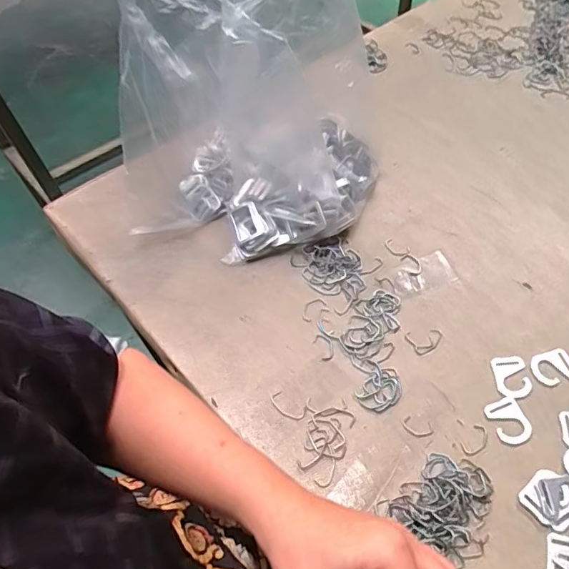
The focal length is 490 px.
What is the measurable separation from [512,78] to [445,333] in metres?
0.52

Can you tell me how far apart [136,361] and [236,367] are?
145 mm

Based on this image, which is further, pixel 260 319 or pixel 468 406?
pixel 260 319

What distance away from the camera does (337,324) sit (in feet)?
1.76

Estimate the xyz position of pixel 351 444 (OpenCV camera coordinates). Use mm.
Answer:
(65, 155, 458)

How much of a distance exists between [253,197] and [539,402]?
0.39m

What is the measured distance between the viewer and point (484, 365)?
1.619ft

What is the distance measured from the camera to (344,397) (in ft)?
1.59

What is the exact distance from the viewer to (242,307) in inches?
22.07

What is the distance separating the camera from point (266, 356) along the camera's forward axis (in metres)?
0.52

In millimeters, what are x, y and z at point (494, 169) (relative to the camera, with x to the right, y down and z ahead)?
(293, -159, 665)

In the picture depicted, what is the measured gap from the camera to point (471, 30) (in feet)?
2.90

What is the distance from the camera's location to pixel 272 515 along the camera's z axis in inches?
11.30

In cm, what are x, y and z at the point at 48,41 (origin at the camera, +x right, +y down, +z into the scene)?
(-110.6, -114.7, 252.6)

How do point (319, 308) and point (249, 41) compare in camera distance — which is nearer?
point (249, 41)

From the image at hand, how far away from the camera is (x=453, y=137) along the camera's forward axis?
0.72m

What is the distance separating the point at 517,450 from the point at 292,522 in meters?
0.27

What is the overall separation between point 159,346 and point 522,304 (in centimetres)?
40.4

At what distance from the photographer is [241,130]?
66.1 centimetres

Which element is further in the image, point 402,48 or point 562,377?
point 402,48

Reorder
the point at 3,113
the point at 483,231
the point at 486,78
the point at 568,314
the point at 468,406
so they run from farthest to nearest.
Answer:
the point at 3,113
the point at 486,78
the point at 483,231
the point at 568,314
the point at 468,406

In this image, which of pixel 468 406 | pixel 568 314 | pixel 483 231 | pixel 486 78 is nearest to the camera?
pixel 468 406

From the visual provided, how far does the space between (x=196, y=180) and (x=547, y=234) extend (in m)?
0.45
